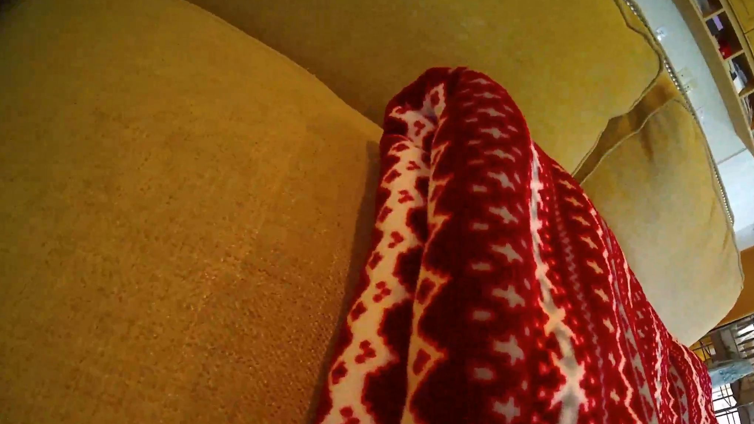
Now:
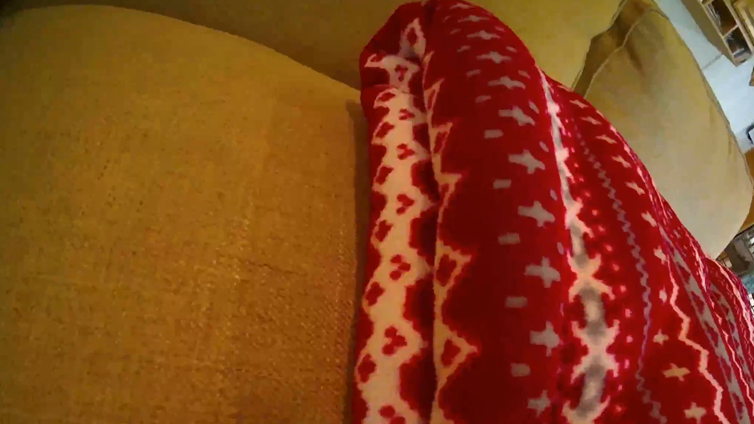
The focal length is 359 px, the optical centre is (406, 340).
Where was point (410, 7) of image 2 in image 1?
[439, 72]
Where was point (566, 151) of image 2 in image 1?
[540, 223]
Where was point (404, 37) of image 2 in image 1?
[428, 98]
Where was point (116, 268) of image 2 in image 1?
[140, 246]
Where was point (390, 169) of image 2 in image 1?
[390, 210]
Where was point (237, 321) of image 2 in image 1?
[230, 312]
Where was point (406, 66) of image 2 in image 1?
[424, 123]
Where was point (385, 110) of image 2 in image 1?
[397, 159]
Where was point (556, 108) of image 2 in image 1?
[539, 186]
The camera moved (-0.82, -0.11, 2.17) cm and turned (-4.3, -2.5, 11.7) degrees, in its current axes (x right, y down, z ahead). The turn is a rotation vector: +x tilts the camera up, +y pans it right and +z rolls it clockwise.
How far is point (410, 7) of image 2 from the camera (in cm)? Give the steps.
Same point in image 1: (439, 72)
Lens distortion: too large to triangulate
Depth ≈ 15.5 cm
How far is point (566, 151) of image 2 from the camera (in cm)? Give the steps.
Same point in image 1: (540, 223)
Lens distortion: too large to triangulate
Depth ≈ 13.7 cm
